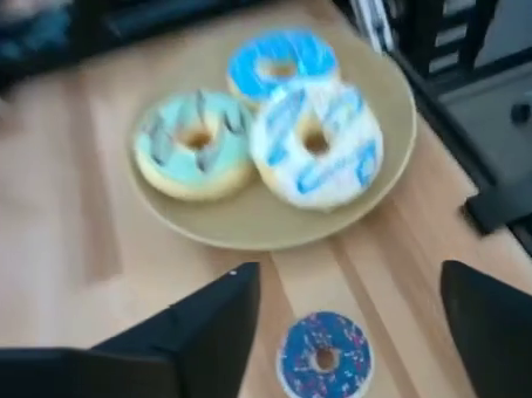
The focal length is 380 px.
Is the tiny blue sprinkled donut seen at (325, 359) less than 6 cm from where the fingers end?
no
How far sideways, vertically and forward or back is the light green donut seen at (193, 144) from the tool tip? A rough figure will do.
left 10 cm, up 1 cm, forward 16 cm
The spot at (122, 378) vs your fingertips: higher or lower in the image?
lower
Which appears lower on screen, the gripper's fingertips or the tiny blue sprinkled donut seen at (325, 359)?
the tiny blue sprinkled donut seen at (325, 359)
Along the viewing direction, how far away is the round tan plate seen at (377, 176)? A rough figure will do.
approx. 24 cm
